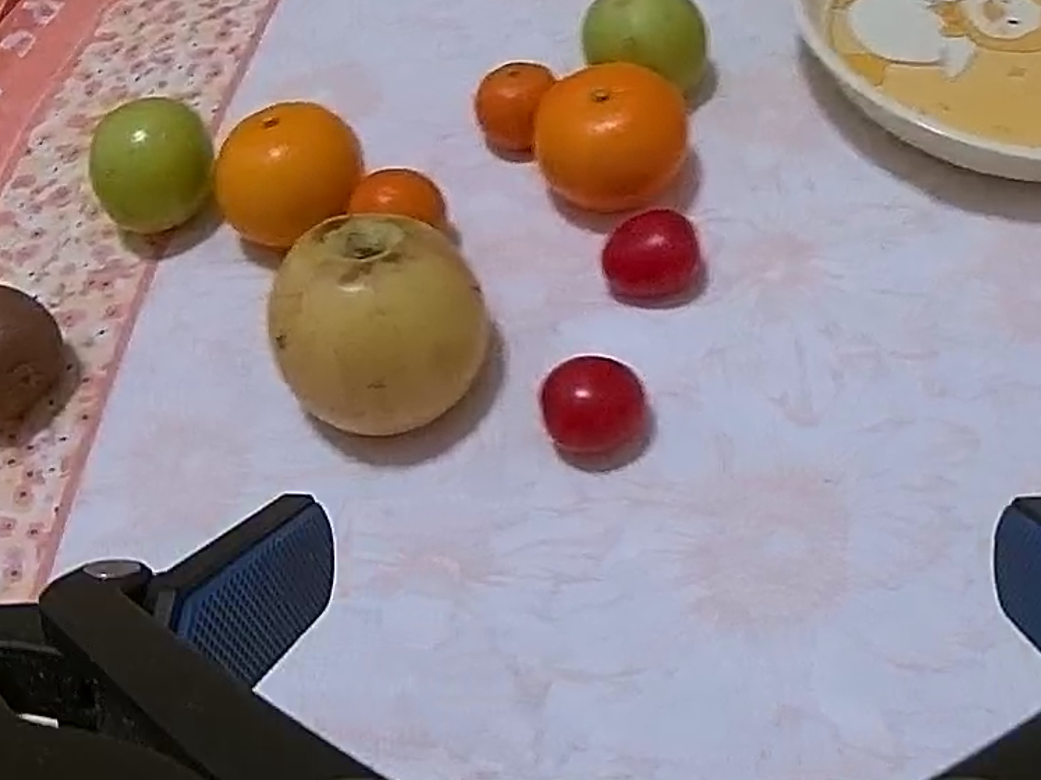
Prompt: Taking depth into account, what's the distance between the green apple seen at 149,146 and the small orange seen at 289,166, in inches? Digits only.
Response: 2.6

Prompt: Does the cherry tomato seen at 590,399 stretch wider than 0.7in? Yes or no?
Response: yes

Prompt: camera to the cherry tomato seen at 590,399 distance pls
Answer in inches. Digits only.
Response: 12.6

